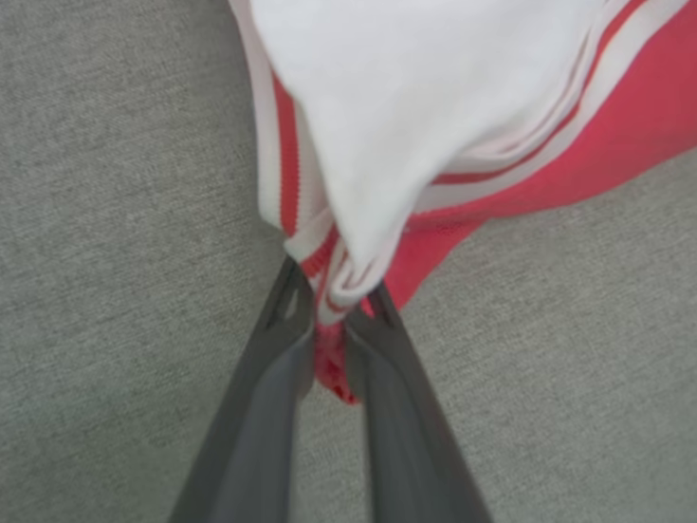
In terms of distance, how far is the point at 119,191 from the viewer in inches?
4.69

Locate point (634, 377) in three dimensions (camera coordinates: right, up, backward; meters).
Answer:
(0.096, -0.039, -0.164)

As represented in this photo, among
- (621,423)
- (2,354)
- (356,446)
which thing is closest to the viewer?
(2,354)

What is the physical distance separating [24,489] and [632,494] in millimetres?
189

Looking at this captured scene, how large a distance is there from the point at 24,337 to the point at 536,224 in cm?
15.2

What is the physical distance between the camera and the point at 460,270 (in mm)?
144

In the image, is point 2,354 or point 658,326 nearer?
point 2,354

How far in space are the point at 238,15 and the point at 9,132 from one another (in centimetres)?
6.9

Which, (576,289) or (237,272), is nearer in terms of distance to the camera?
(237,272)

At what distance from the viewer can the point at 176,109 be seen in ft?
0.404

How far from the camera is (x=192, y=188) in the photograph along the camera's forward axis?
0.407 ft

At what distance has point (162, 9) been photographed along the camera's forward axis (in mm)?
123

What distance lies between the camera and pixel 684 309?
168 millimetres

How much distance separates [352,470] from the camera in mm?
138

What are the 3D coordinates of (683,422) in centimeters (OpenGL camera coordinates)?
(11.7, -5.6, -17.1)

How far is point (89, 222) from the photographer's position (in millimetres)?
117

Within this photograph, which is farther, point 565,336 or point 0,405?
point 565,336

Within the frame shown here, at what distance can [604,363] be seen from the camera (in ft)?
0.524

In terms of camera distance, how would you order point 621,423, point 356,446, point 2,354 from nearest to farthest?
1. point 2,354
2. point 356,446
3. point 621,423

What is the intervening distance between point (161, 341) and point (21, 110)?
2.86 inches

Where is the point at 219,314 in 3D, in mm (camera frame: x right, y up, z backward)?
(-36, -14, -126)

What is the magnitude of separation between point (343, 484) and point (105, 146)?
11.6cm

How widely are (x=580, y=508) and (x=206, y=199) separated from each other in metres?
0.156
